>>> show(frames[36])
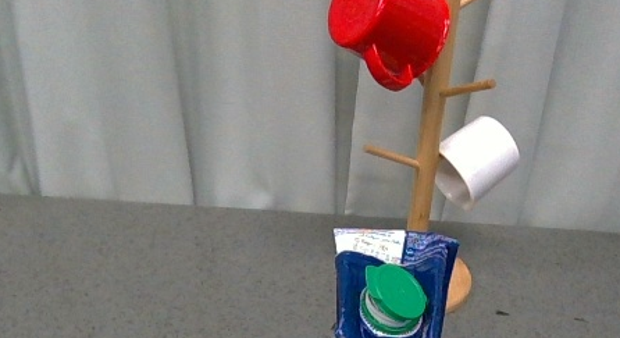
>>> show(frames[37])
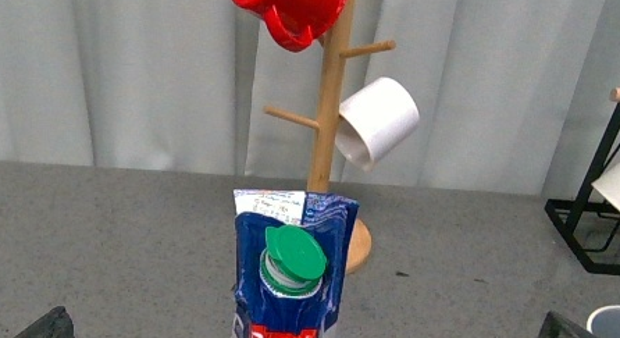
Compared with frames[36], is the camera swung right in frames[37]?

Yes

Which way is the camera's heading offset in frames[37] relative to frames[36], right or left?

Right

